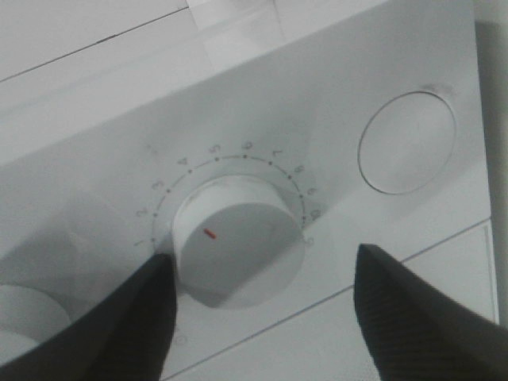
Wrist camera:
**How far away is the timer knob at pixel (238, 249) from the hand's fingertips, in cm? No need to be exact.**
About 2 cm straight-line.

